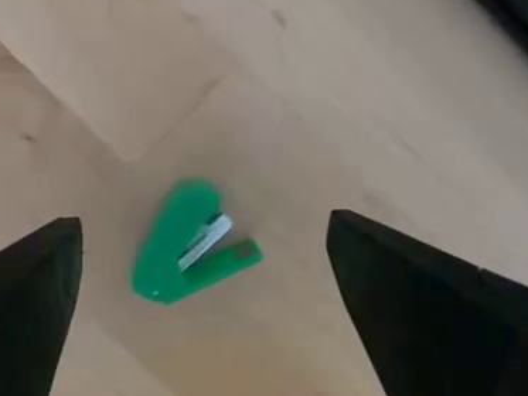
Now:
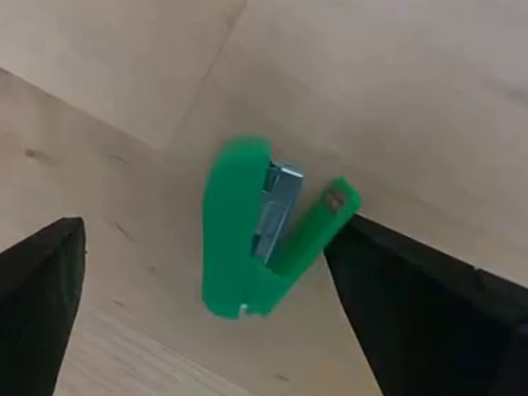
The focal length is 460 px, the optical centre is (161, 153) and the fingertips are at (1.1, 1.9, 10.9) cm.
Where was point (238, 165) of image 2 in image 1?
[194, 201]
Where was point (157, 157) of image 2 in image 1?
[124, 169]
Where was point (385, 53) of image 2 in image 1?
[302, 145]
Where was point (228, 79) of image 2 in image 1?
[193, 132]
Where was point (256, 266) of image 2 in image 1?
[176, 271]
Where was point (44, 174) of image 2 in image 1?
[30, 156]
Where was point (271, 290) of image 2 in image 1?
[178, 290]
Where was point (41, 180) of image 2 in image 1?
[27, 160]
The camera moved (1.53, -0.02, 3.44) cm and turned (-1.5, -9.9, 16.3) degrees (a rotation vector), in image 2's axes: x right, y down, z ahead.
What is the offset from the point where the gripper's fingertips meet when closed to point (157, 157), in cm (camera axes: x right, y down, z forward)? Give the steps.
Same point in image 1: (124, 169)
Lens distortion: small
Without the rotation = (124, 169) rotated by (1.5, 9.9, -16.3) degrees = (207, 156)
Parallax in x = 207 - 157 = 50 px
Pixels from centre = 207 - 161 = 46 px
Depth = (focal length * move right - pixels from centre * move ahead) / parallax = (460 * 1.53 - 46 * 3.44) / 50 = (703.8 - 158.24) / 50 = 545.56 / 50 = 10.9 cm
Right of the camera = (x - centre x) * depth / focal length = (157 - 161) * 10.9 / 460 = -0.1 cm
Down from the camera = (y - centre y) * depth / focal length = (157 - 153) * 10.9 / 460 = 0.1 cm
Offset = (right, down, depth) - fingertips = (-0.1, 0.1, 10.9) - (1.1, 1.9, 10.9) = (-1.2, -1.8, 0.0) cm
Would the fingertips close on that exact spot? maybe
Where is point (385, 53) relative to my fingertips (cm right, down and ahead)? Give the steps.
Same point in image 1: (302, 145)
Lens distortion: small
Without the rotation = (302, 145) rotated by (1.5, 9.9, -16.3) degrees = (384, 78)
Parallax in y = 78 - 53 = 25 px
Pixels from centre = 78 - 153 = -75 px
Depth = (focal length * move down - pixels from centre * move ahead) / parallax = (460 * (-0.02) - (-75) * 3.44) / 25 = (-9.2 - (-258)) / 25 = 248.8 / 25 = 10.0 cm
Right of the camera = (x - centre x) * depth / focal length = (385 - 161) * 10.0 / 460 = 4.9 cm
Down from the camera = (y - centre y) * depth / focal length = (53 - 153) * 10.0 / 460 = -2.2 cm
Offset = (right, down, depth) - fingertips = (4.9, -2.2, 10.0) - (1.1, 1.9, 10.9) = (3.8, -4.1, -0.9) cm
Would the fingertips close on that exact spot? no
